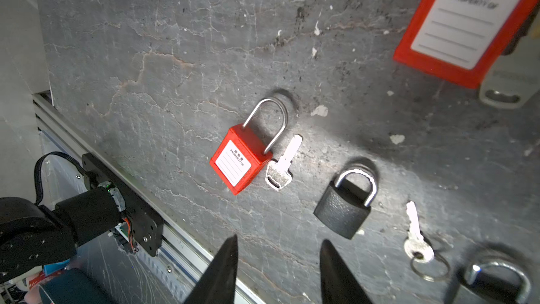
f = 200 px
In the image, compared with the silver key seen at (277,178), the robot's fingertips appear lower.
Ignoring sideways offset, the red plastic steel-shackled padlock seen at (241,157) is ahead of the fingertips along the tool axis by 3.1 inches.
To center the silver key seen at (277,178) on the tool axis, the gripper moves 0.1 inches right and 1.1 inches down.
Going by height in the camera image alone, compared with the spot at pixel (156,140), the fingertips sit lower.
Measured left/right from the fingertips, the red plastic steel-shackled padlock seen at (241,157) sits 1.1 inches left.
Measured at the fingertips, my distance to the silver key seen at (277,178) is 3.4 inches.
